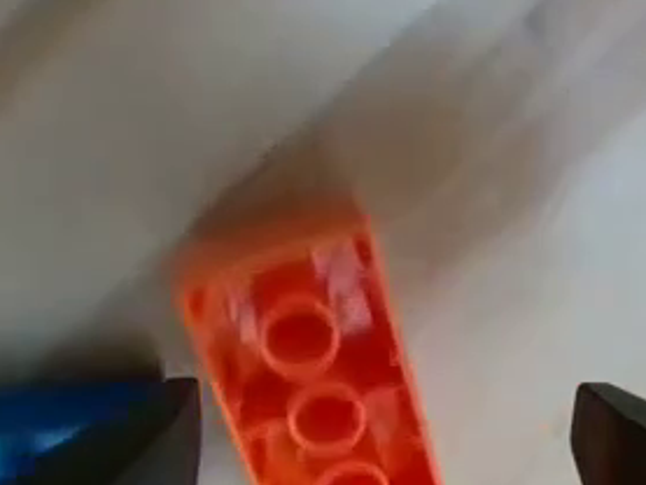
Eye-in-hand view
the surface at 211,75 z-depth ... 4.9 inches.
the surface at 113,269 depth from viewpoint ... 5.2 inches.
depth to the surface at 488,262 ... 5.6 inches.
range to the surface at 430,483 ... 5.0 inches.
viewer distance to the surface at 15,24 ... 4.7 inches.
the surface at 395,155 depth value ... 5.3 inches.
